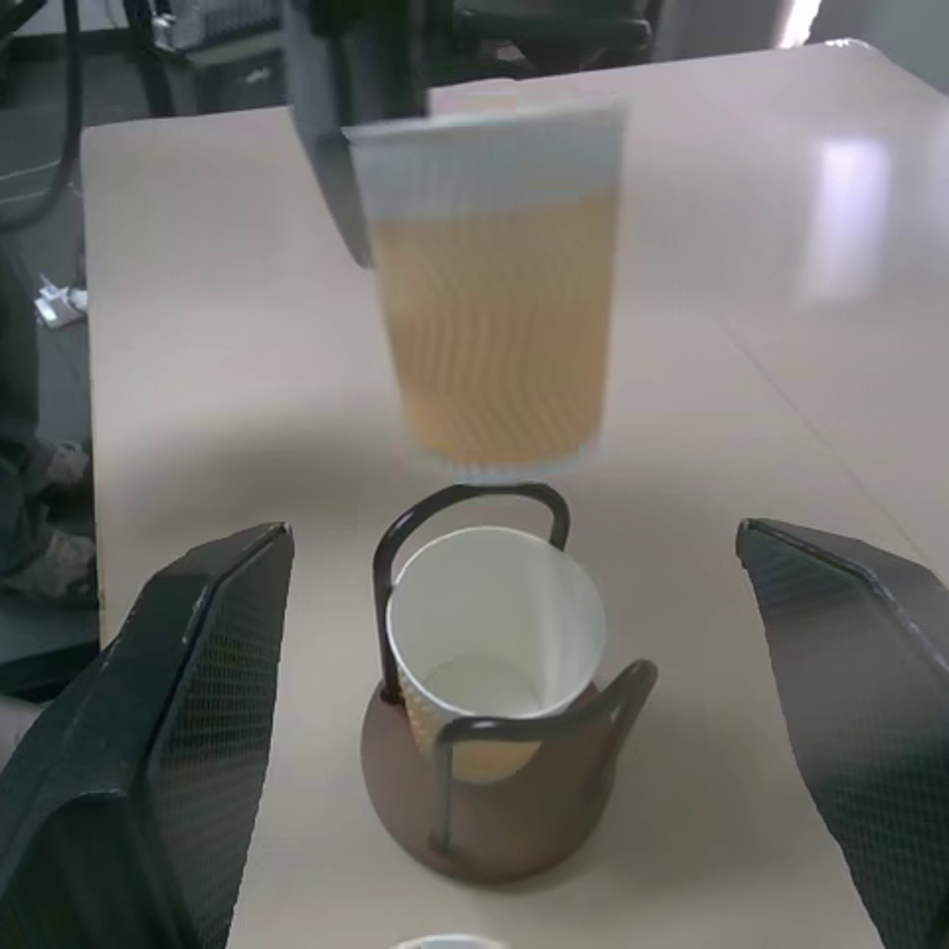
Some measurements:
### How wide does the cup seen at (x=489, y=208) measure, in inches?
2.2

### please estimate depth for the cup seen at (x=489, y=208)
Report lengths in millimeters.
171

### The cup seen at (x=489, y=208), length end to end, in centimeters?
9.0

